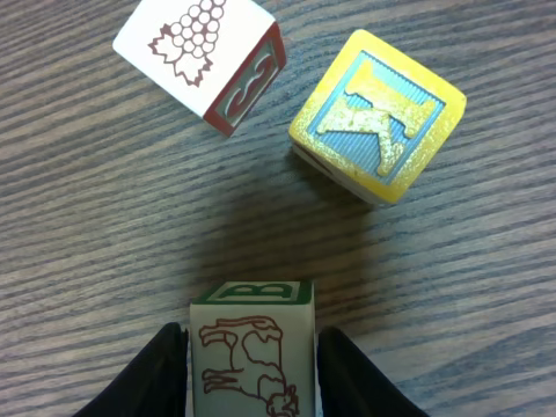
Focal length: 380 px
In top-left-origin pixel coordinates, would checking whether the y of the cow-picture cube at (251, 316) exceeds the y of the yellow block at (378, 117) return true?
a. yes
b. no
a
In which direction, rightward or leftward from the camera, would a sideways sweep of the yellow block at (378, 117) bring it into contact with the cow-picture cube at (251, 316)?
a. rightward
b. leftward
b
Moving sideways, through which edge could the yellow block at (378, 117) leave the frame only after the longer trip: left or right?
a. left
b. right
a
